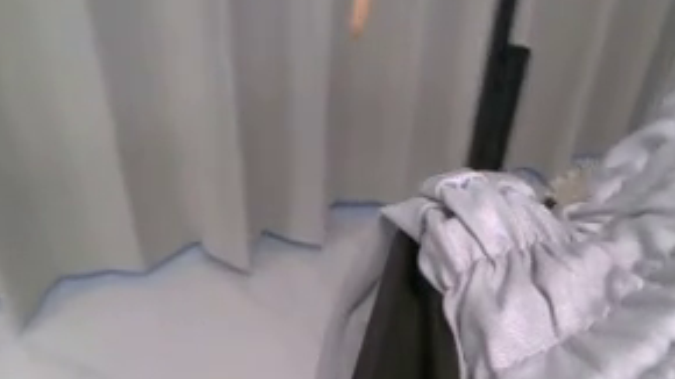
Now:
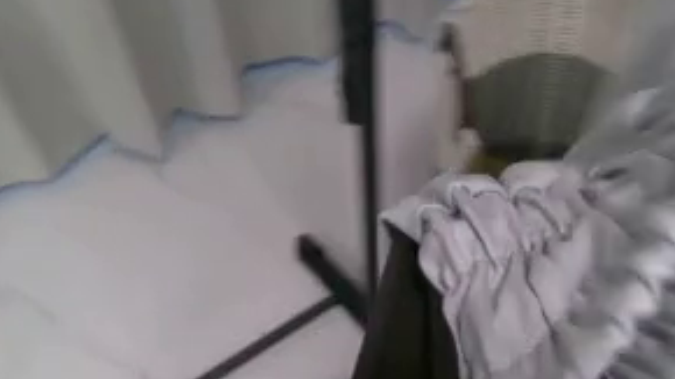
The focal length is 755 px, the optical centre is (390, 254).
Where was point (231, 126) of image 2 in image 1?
[312, 254]
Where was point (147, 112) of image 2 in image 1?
[244, 227]
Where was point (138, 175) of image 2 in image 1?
[222, 283]
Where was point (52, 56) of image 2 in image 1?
[175, 167]
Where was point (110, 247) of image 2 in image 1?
[188, 344]
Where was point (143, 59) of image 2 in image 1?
[252, 182]
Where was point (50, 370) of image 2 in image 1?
out of view
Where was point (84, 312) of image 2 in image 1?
out of view
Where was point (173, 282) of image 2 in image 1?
out of view
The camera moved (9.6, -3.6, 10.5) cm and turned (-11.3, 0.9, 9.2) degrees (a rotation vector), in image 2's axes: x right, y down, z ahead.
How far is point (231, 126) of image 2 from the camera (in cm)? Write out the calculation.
In image 1: (312, 254)
Lens distortion: small
Corrected for the turn = (312, 254) rotated by (11.3, -0.9, -9.2) degrees = (287, 118)
Disparity in x = 287 − 231 = 56 px
Pixels from centre = 287 − 390 = -103 px
Depth = (focal length × move right − pixels from centre × move ahead) ÷ disparity = (755 × 9.6 − (-103) × 10.5) ÷ 56 = (7248 − (-1081.5)) ÷ 56 = 8329.5 ÷ 56 = 148.7 cm
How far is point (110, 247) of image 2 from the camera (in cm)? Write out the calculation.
In image 1: (188, 344)
Lens distortion: small
Corrected for the turn = (188, 344) rotated by (11.3, -0.9, -9.2) degrees = (182, 227)
Disparity in x = 182 − 110 = 72 px
Pixels from centre = 182 − 390 = -208 px
Depth = (focal length × move right − pixels from centre × move ahead) ÷ disparity = (755 × 9.6 − (-208) × 10.5) ÷ 72 = (7248 − (-2184)) ÷ 72 = 9432 ÷ 72 = 131.0 cm
